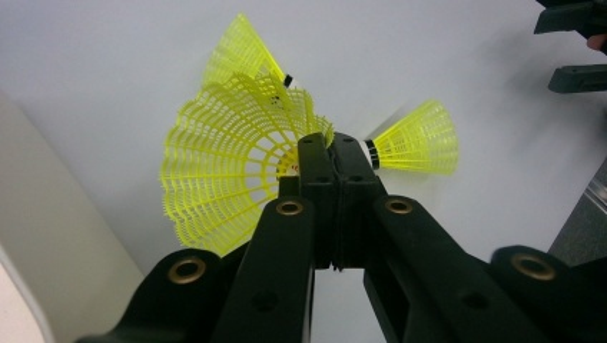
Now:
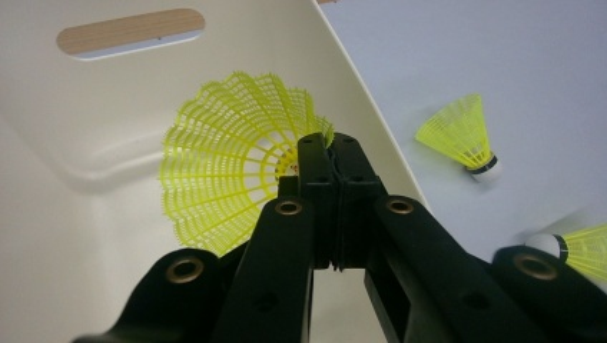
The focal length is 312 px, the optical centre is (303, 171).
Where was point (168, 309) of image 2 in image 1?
on the gripper
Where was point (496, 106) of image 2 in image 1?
[300, 27]
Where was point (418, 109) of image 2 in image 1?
[211, 51]
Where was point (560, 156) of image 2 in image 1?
[375, 61]
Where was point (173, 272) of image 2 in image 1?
on the gripper
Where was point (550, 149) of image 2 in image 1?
[364, 57]
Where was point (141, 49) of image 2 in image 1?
out of view
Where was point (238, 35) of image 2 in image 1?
out of view
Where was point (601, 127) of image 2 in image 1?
[412, 24]
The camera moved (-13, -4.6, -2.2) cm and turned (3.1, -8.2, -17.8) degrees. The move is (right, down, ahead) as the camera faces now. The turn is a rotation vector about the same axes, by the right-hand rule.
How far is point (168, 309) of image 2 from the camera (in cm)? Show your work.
In image 1: it moves with the camera, so can't triangulate
Estimated depth ≈ 5.3 cm
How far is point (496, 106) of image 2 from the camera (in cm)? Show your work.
In image 1: (300, 27)
Lens distortion: small
Without the rotation = (300, 27) rotated by (-3.1, 8.2, 17.8) degrees = (385, 57)
Shift in x = 385 − 496 = -111 px
Pixels from centre = 385 − 303 = 82 px
Depth = (focal length × move right − pixels from centre × move ahead) / shift = (312 × (-13) − 82 × (-2.2)) / (-111) = (-4056 − (-180.4)) / (-111) = -3875.6 / (-111) = 34.9 cm
